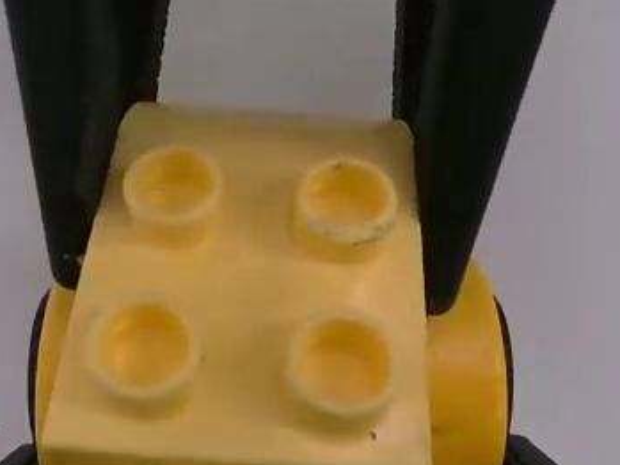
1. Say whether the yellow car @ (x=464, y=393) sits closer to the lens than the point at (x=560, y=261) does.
Yes
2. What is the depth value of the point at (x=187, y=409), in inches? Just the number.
2.4
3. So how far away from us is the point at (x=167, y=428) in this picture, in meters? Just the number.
0.061
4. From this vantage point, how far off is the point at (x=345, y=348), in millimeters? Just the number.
66
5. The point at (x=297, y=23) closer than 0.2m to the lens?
Yes
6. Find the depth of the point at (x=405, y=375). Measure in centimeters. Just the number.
6.5
